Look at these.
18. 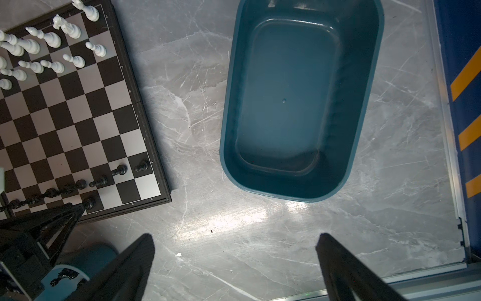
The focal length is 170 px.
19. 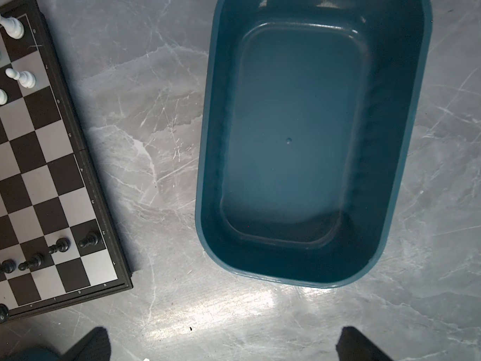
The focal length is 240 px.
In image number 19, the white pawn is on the left.
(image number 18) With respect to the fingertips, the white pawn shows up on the left side of the frame.
